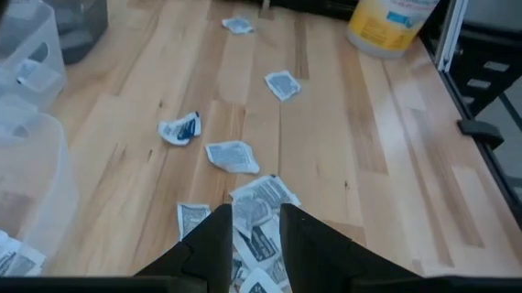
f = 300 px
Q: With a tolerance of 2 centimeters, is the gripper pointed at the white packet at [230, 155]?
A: No
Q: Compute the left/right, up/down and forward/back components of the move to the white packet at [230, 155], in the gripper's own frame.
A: Left by 1.2 centimeters / down by 4.1 centimeters / forward by 20.8 centimeters
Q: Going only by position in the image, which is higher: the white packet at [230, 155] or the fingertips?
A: The white packet at [230, 155]
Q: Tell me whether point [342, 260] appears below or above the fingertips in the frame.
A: Below
